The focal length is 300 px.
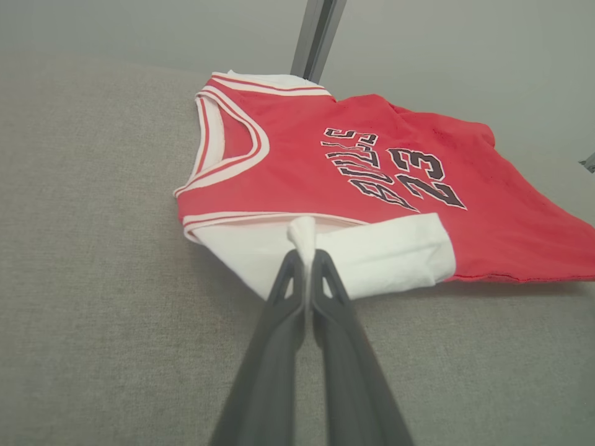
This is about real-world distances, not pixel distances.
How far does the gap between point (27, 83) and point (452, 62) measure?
77.5 centimetres

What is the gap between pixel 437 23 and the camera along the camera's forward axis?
2.063 feet

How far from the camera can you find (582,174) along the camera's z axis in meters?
0.556

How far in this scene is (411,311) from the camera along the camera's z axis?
9.34 inches

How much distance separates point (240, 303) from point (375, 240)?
0.354 feet

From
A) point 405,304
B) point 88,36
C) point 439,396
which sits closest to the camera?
point 439,396

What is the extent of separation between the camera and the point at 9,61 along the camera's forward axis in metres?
0.330

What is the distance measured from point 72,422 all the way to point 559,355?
372mm

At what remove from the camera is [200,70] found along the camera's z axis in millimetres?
660

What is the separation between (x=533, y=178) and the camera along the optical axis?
455 mm

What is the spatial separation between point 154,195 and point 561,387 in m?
0.378

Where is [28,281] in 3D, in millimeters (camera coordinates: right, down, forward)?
(-163, 36, 184)

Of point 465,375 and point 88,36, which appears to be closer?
point 465,375

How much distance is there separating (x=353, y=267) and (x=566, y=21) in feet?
2.888

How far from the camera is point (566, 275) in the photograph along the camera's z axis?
269 millimetres

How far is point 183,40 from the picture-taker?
617mm

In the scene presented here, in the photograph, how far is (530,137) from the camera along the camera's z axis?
0.870m

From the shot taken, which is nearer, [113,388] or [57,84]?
[113,388]

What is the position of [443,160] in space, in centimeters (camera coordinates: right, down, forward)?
(18.4, -7.9, 37.5)

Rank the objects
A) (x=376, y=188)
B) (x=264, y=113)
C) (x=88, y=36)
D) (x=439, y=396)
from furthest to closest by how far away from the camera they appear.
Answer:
(x=88, y=36), (x=264, y=113), (x=376, y=188), (x=439, y=396)

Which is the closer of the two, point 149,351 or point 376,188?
point 149,351

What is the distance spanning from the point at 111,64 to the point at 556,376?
0.564 meters

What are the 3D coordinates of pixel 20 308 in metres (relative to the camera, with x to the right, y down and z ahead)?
(-0.160, 0.050, 0.174)
